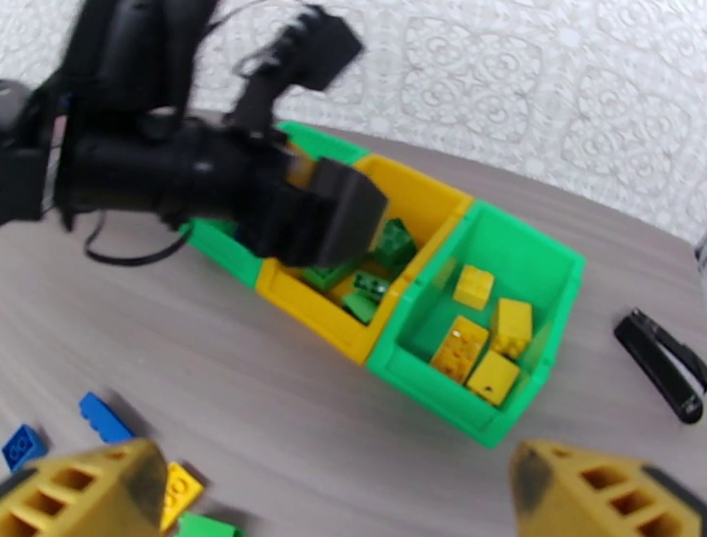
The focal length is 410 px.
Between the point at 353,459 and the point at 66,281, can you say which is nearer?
the point at 353,459

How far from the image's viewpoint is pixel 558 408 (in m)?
0.306

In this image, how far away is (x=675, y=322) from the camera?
360 mm

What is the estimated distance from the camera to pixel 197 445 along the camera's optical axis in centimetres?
28.3

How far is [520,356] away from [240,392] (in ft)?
0.806

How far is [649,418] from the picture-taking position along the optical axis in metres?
0.287

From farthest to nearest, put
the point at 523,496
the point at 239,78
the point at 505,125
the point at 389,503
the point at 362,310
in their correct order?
the point at 239,78
the point at 505,125
the point at 362,310
the point at 389,503
the point at 523,496

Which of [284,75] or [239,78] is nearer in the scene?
[284,75]

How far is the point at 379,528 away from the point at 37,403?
1.139ft

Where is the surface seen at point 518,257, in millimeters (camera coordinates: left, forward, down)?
(-157, 356, -11)

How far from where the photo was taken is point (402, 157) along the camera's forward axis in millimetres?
537

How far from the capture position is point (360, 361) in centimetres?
30.5

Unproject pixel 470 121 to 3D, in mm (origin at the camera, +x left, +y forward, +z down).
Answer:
(-169, 528, -211)

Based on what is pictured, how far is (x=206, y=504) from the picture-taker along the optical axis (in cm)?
25.1

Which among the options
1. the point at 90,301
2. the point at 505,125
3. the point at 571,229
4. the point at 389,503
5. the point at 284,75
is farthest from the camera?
the point at 505,125

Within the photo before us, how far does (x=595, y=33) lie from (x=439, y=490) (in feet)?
1.739

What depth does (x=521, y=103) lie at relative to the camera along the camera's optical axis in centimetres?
47.7

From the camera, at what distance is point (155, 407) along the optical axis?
0.302 meters

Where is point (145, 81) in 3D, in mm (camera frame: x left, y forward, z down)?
(87, 137, -79)

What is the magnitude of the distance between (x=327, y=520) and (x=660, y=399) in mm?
348

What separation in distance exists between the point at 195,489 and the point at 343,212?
22.9cm

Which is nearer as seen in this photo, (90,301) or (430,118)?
(90,301)

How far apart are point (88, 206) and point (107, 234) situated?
1.065 feet
